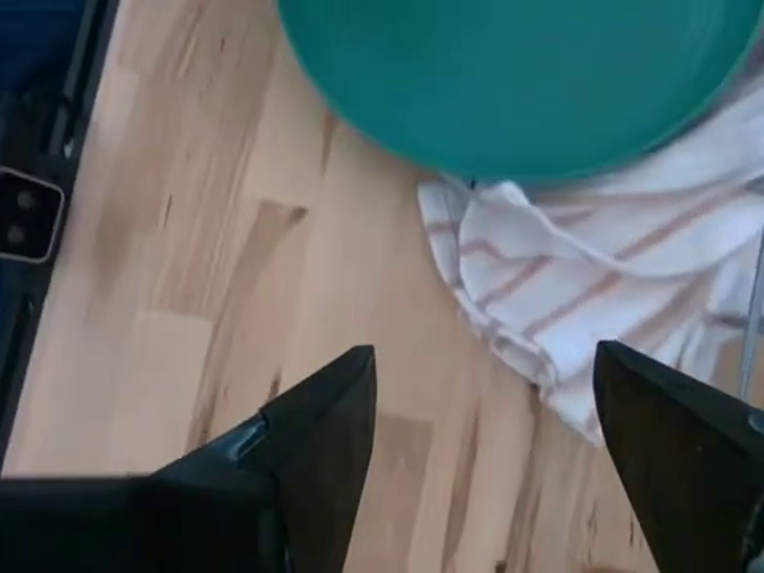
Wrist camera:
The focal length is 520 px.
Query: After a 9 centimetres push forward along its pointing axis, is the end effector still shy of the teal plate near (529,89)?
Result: yes
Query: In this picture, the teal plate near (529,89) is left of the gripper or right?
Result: right
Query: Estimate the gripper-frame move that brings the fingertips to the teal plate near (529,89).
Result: right 3.9 centimetres / up 5.8 centimetres / forward 19.7 centimetres
